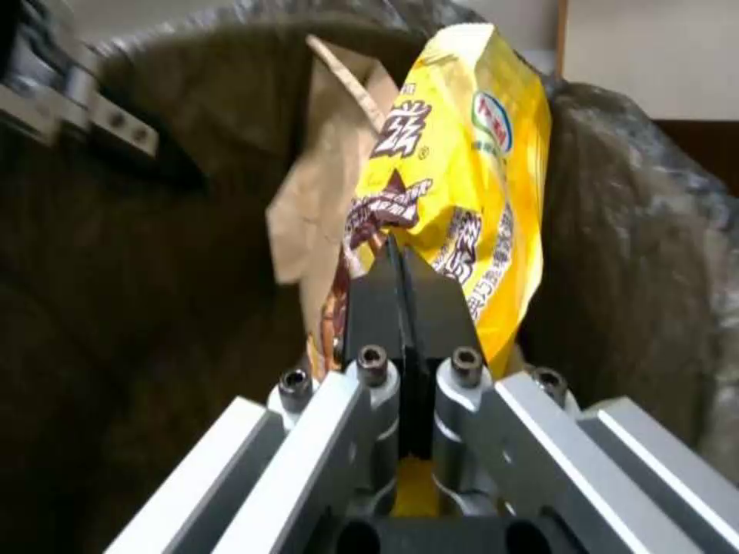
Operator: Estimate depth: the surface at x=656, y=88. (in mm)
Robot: about 485 mm
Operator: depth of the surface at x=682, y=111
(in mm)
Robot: about 465 mm
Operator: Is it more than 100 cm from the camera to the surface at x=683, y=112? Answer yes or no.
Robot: no
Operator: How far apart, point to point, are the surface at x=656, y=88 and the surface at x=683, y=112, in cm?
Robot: about 4.1 cm
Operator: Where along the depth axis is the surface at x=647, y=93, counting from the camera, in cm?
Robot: about 49.5 cm
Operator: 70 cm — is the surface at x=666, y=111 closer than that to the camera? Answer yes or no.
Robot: yes
